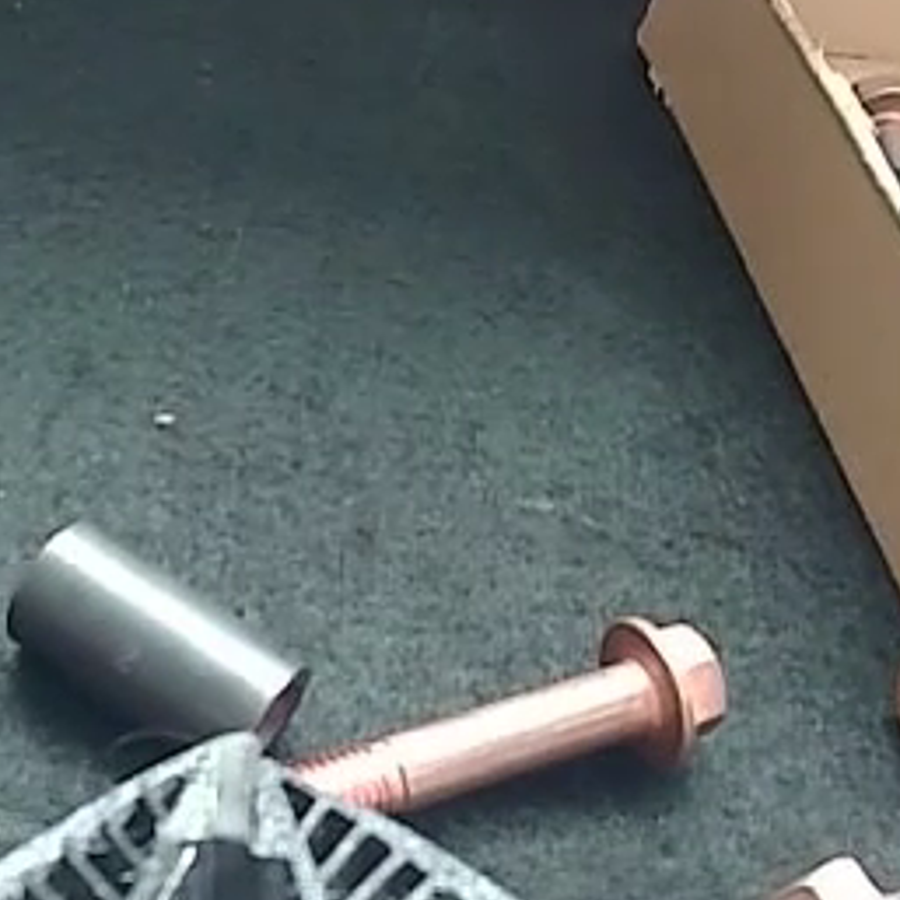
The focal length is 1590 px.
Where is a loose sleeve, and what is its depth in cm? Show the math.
Position in the image: (152, 642)
Edge pixels: (109, 715), (192, 594)
Size in the image = √((192 - 109)² + (715 - 594)²) = 147 px
Actual size ≈ 1.7 cm
Depth = focal length · actual size / size in the image = 1590 · 1.7 / 147 = 18.4 cm
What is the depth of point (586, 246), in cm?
26.0
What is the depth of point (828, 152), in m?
0.244
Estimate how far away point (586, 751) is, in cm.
19.4
